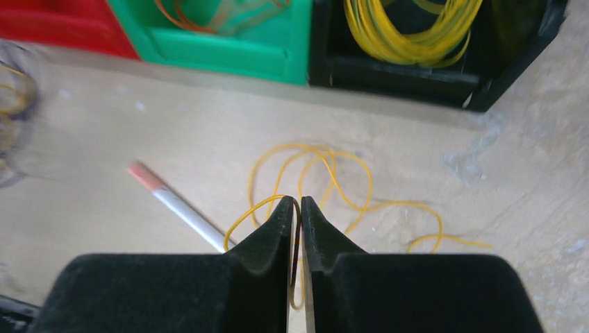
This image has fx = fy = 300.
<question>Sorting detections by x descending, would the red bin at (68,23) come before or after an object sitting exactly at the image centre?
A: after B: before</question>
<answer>A</answer>
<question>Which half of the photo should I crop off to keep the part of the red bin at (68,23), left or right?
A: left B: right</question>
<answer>B</answer>
